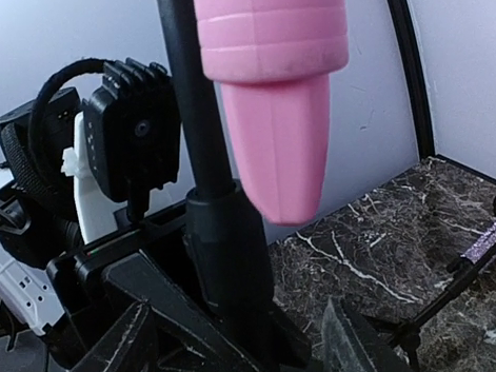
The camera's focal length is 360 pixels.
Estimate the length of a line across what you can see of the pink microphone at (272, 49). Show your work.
Actual span ~ 2.9 cm
Opposite edges: (202, 58), (346, 40)
Span in the image = sqrt((346 - 202)**2 + (58 - 40)**2) = 145 px
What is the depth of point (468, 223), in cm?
49.9
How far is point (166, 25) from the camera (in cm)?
9.3
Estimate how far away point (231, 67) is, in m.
0.07
